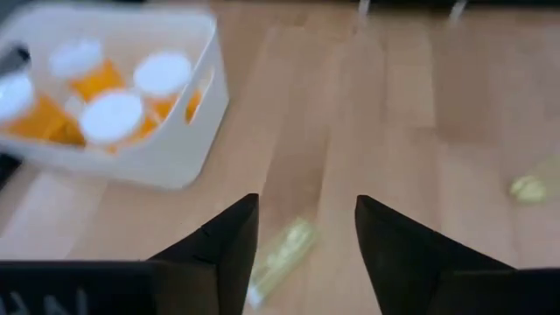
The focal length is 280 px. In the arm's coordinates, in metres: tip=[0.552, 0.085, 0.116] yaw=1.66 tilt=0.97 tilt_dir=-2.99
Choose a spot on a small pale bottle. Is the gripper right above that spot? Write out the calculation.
Small pale bottle: at (280, 249)
Spot straight below the gripper: (310, 277)
Error right in the image ≈ -0.021 m
Error up in the image ≈ 0.020 m
Image right, in the arm's axes = (cos(yaw), sin(yaw)) = (cos(1.66), sin(1.66)) = (-0.089, 0.996)
Image up, in the arm's axes = (-sin(yaw), cos(yaw)) = (-0.996, -0.089)
Move = error right × image right + error up × image up = -0.021 × (-0.089, 0.996) + 0.020 × (-0.996, -0.089) = (-0.018, -0.023) m
New position = tip + move = (0.552, 0.085) + (-0.018, -0.023) = (0.534, 0.062) m
Length of the move = √((-0.018)² + (-0.023)²) = 0.029 m
Lined up (within 0.02 m)? 0.029 ≥ 0.02, so no
